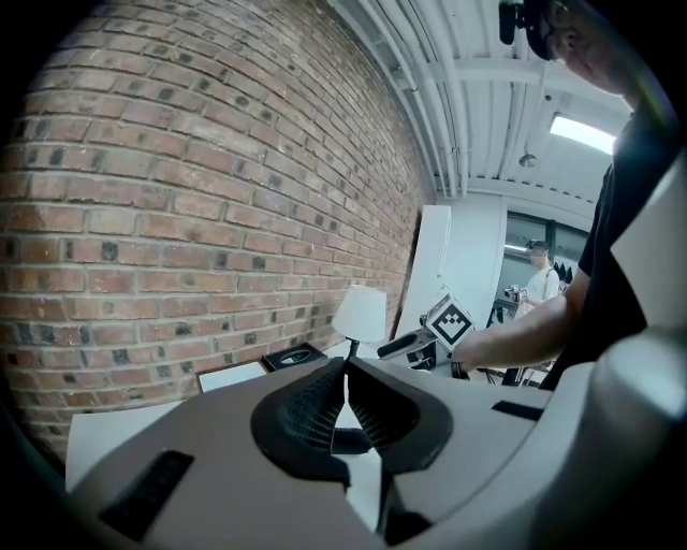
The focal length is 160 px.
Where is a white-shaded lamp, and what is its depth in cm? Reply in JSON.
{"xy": [361, 316], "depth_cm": 56.7}
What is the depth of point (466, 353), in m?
0.227
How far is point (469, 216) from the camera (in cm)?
209.6
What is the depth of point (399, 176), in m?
1.064
